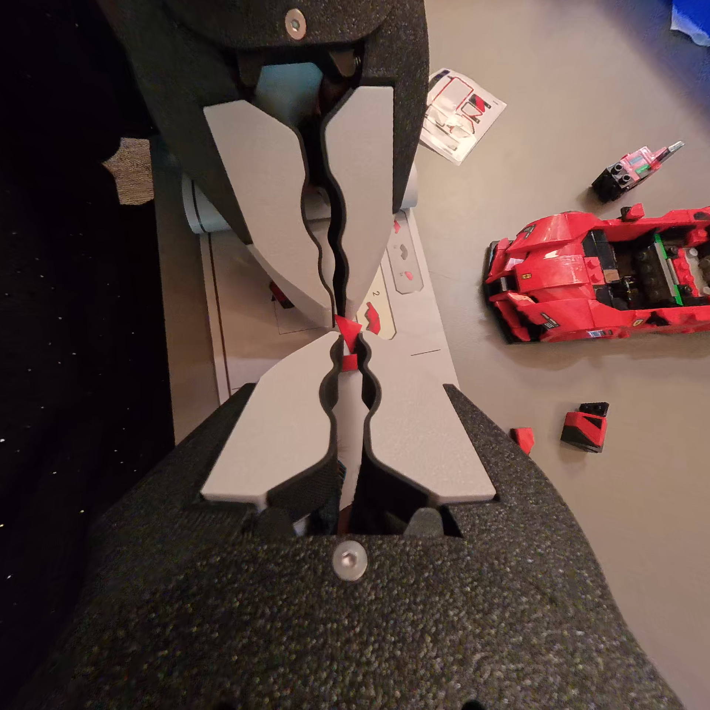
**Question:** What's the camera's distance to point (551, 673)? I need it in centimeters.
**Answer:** 3.9 cm

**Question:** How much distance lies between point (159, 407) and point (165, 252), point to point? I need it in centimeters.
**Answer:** 8.7 cm

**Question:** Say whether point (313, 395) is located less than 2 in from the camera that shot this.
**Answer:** no

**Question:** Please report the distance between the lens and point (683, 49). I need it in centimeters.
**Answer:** 23.1 cm

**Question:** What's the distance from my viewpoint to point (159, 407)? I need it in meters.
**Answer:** 0.158 m

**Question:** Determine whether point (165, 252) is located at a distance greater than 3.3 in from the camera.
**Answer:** yes

